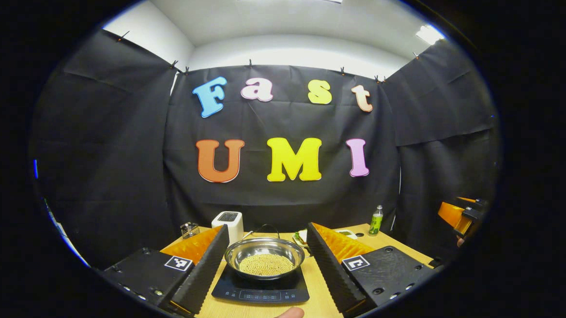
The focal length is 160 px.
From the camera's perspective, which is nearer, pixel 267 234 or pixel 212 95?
pixel 267 234

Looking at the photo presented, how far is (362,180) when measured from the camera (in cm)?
106.3

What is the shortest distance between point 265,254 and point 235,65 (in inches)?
59.19

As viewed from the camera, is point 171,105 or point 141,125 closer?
point 141,125

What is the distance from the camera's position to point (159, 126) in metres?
0.780

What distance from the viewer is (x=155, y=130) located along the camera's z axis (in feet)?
2.463

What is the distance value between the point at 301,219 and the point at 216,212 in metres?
0.569

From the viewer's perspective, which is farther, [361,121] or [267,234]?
[361,121]

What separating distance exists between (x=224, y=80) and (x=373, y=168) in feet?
4.584

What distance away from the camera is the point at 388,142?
3.587 feet

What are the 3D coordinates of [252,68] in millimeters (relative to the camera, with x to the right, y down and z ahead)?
(-231, -833, 1036)

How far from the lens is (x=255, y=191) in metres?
0.953

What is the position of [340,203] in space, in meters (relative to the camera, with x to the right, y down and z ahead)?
(0.415, 0.360, 1.020)

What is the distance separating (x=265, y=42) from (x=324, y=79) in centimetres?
112.7

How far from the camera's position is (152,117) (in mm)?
712

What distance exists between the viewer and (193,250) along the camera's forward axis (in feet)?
0.275

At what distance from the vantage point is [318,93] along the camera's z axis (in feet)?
3.558

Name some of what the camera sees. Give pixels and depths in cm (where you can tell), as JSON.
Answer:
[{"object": "white toaster", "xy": [236, 226], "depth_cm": 61.2}, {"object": "induction cooktop", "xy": [259, 290]}, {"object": "pot", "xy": [264, 259], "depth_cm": 47.4}, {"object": "green bottle", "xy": [375, 220], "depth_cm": 70.1}, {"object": "wooden table", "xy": [321, 302]}, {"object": "small wire holder", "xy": [187, 230]}]
